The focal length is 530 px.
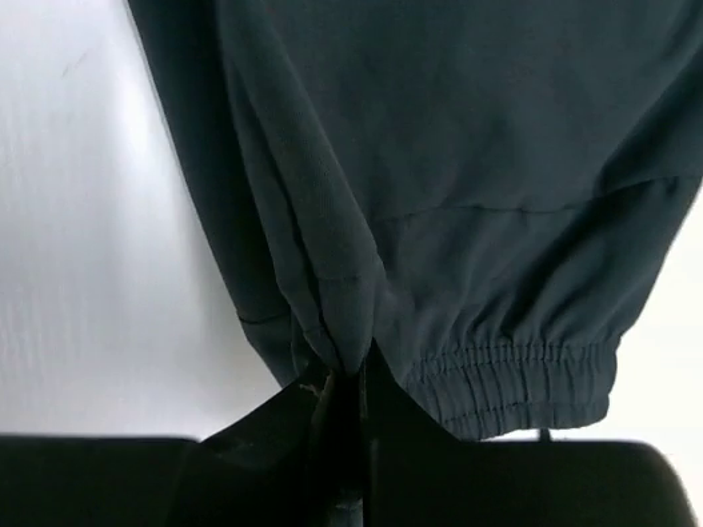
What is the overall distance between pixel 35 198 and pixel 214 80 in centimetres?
5.6

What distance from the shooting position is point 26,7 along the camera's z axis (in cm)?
11.9

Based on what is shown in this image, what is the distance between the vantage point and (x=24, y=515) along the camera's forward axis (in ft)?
0.099

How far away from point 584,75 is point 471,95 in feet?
0.164

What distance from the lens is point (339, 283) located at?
145mm

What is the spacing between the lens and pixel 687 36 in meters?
0.195

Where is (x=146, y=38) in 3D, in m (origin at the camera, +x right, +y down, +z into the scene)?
(-0.051, -0.056, 0.131)

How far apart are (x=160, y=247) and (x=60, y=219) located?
28 mm

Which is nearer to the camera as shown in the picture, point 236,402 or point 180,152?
point 180,152

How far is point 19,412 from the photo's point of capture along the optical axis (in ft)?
0.554

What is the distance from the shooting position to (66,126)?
13.4 centimetres

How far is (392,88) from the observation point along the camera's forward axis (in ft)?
0.545

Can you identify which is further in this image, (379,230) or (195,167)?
(379,230)

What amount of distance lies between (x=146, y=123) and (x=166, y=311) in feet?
0.203

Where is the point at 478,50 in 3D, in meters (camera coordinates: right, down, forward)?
(0.041, -0.069, 0.168)

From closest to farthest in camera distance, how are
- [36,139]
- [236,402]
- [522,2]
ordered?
[36,139] < [522,2] < [236,402]

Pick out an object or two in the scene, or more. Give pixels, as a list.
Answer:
- gathered elastic band [515,379]

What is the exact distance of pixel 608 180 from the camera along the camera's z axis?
0.702 ft
